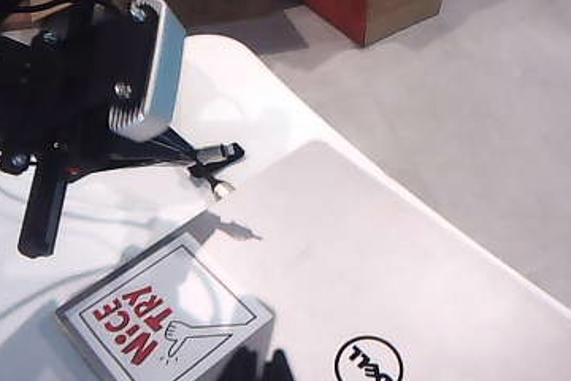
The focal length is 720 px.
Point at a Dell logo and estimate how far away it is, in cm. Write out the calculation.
Location: (370, 364)
Edge pixels: (335, 369), (402, 369)
Size in pixels = 402 - 335 = 67 px
Real size: about 3.9 cm
Depth = focal length * real size / size in pixels = 720 * 3.9 / 67 = 41.9 cm
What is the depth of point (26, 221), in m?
0.39
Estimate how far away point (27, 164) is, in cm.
40.7
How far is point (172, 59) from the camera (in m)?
0.37
